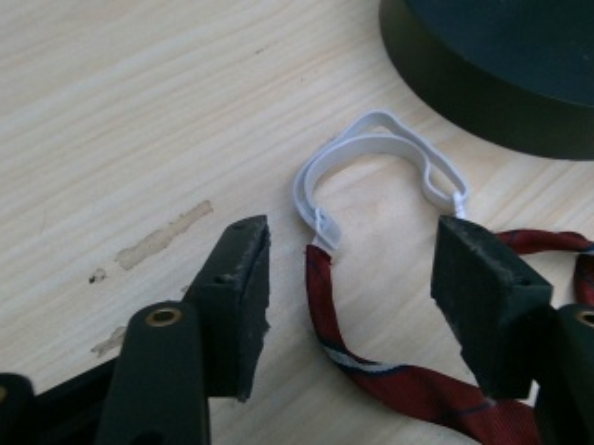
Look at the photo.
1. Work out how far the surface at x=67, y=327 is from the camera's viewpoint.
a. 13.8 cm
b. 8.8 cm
a.
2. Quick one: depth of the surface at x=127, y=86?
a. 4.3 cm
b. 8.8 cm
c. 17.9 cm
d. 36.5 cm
c.
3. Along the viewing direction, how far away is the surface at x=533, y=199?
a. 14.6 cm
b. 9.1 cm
a.
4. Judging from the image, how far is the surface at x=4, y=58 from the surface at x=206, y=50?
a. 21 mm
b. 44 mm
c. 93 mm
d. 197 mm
c.
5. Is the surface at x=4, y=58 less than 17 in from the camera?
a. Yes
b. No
a.
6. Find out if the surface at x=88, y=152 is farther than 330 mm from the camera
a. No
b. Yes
a.
